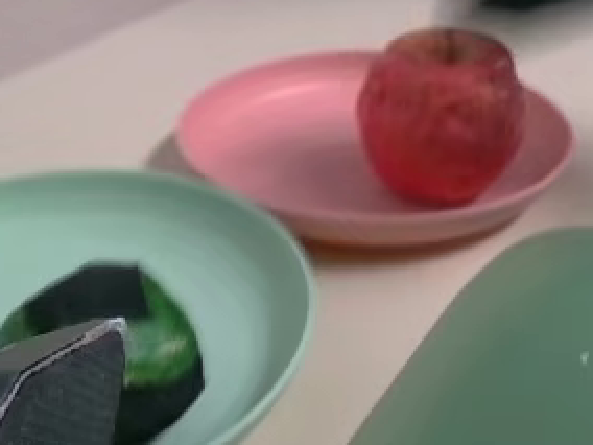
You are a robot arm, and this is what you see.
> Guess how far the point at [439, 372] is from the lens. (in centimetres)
Estimated at 27.8 cm.
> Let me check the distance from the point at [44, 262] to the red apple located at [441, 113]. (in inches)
About 6.8 in, straight-line.
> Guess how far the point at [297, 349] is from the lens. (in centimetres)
Its depth is about 26.6 cm.
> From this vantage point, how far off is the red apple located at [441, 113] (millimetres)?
343 mm.
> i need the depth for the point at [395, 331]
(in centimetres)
The camera is 30.1 cm from the point at [395, 331].
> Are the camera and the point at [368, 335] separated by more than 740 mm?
no
